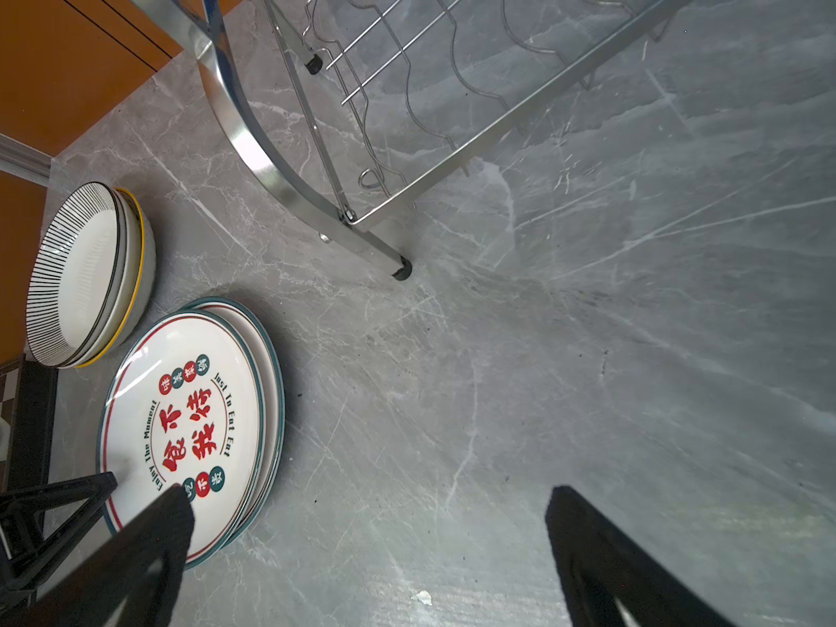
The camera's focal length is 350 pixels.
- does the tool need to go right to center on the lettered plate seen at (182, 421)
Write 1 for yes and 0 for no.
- 0
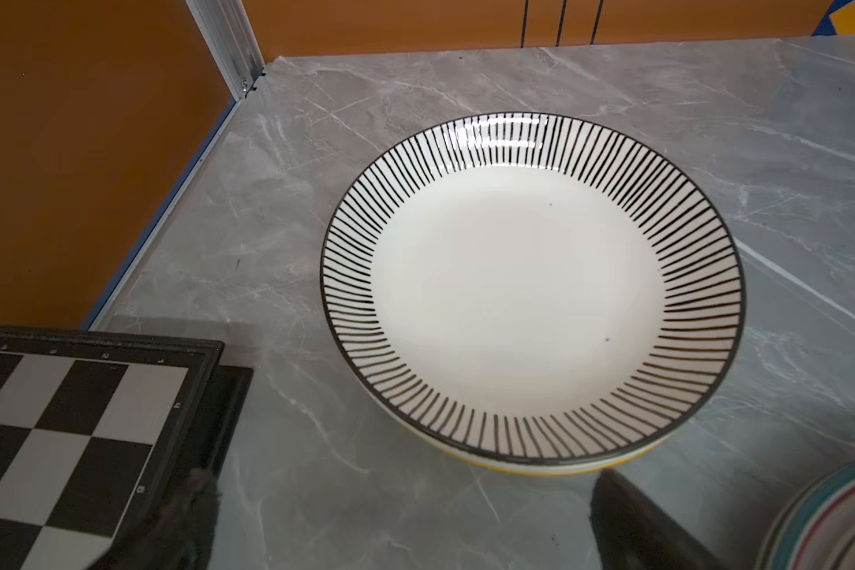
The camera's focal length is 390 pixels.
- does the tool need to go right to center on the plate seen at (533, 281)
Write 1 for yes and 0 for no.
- 1
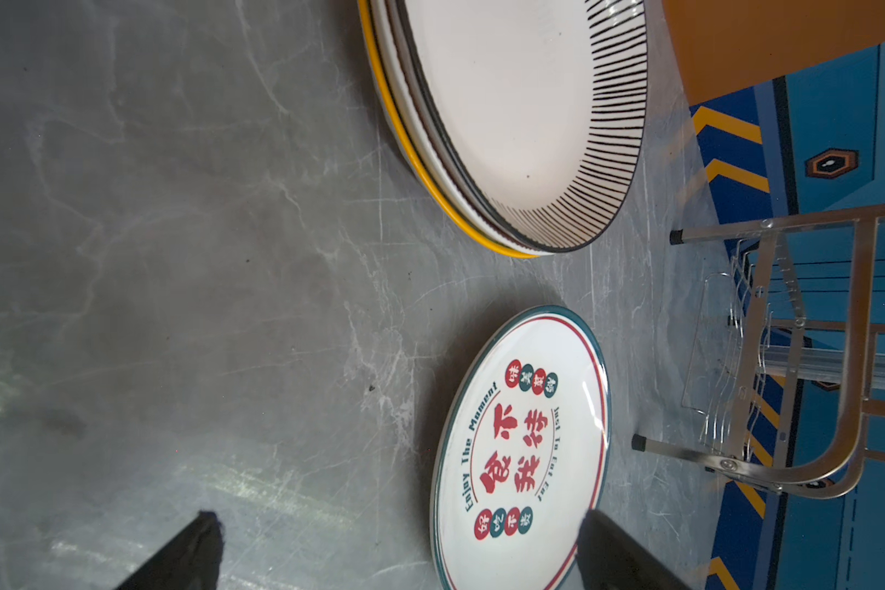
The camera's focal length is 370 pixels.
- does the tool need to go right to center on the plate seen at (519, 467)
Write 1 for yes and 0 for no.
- 1
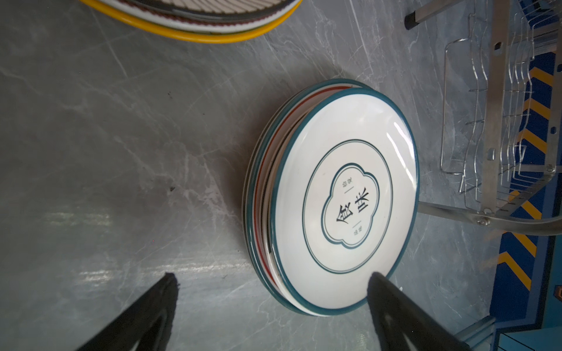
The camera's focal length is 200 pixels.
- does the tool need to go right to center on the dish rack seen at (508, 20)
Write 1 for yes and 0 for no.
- 1
